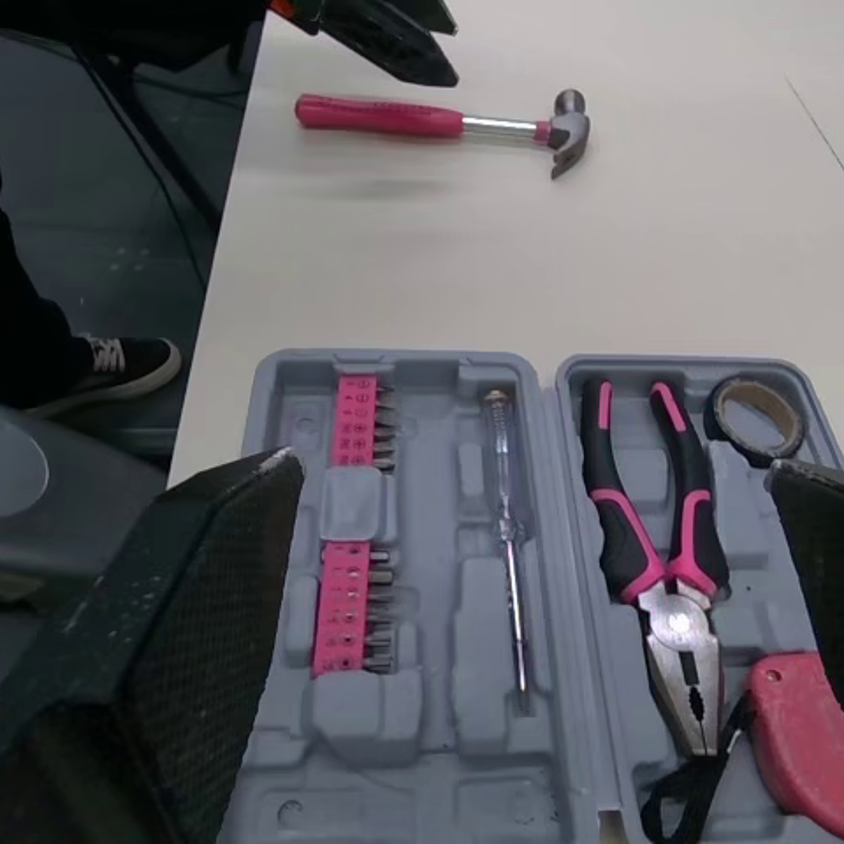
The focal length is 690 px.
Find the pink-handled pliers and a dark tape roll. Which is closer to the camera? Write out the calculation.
Pink-handled pliers: at (672, 588), depth ~ 25.3 cm
Dark tape roll: at (742, 391), depth ~ 31.1 cm
Depths: 25.3 < 31.1
Closer: pink-handled pliers
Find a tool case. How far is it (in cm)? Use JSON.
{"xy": [422, 751], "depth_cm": 21.6}
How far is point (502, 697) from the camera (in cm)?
22.2
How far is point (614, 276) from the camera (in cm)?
36.5
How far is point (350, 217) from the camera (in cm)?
37.9
